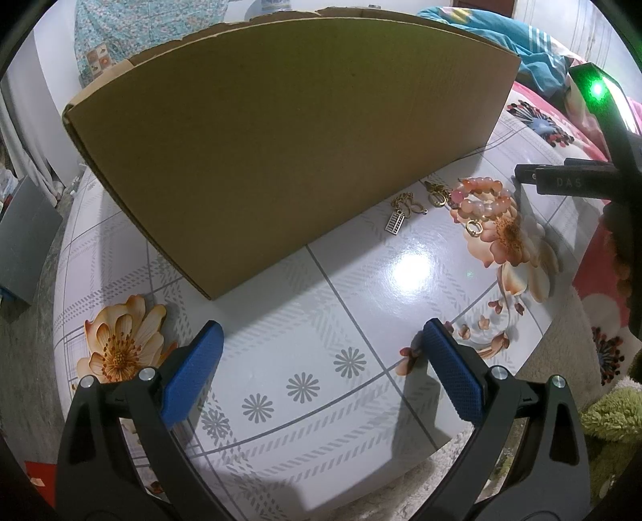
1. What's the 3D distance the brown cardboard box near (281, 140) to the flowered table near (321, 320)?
84 millimeters
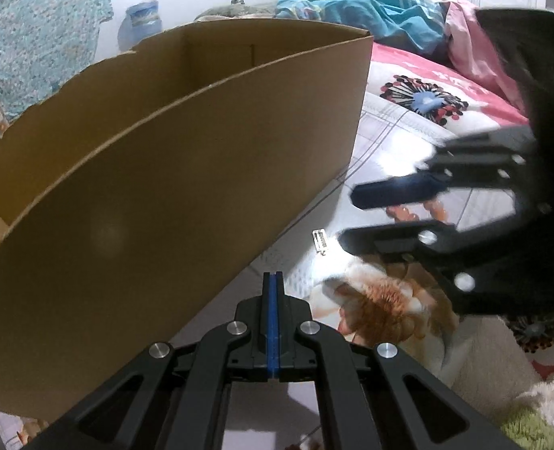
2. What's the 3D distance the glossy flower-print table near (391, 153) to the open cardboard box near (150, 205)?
208 millimeters
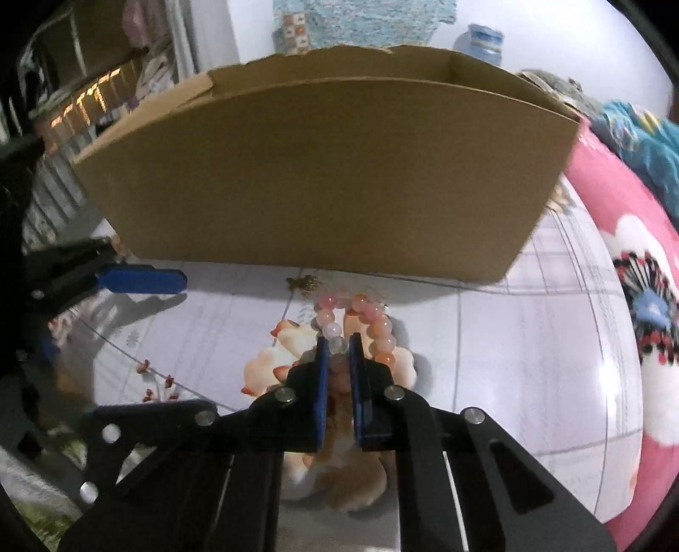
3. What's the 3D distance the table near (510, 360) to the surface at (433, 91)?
133 millimeters
